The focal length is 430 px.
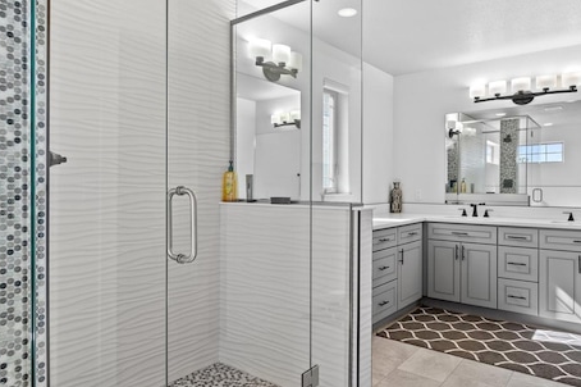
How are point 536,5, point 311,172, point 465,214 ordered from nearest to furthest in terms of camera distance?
1. point 311,172
2. point 536,5
3. point 465,214

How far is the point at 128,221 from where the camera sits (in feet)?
5.86

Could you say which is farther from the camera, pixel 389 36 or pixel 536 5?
pixel 389 36

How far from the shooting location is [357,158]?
90.2 inches

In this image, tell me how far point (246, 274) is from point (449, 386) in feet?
4.97

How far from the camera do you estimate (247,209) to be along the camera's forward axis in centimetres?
202

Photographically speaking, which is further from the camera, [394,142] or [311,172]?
[394,142]

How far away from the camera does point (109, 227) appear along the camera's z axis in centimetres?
179

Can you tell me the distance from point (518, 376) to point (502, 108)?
2.68m

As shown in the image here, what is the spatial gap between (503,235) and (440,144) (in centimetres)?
130

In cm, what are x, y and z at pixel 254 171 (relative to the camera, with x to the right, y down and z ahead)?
(-17, -11, 198)

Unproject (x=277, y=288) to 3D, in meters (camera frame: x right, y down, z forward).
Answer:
(-0.07, 0.48, 2.16)

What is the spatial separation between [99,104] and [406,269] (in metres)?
3.05

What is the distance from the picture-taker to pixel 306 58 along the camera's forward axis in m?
2.17

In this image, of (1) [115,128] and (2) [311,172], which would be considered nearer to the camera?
(1) [115,128]

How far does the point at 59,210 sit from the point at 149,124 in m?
0.47

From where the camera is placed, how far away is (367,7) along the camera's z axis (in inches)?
121

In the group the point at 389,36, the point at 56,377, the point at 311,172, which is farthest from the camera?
the point at 389,36

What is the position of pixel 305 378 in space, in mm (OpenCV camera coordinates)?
(73, 919, 2150)

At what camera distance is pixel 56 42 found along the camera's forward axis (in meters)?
1.44

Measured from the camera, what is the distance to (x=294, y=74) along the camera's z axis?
6.99ft

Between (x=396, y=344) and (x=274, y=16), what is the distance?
2544 mm

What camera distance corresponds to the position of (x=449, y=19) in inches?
130
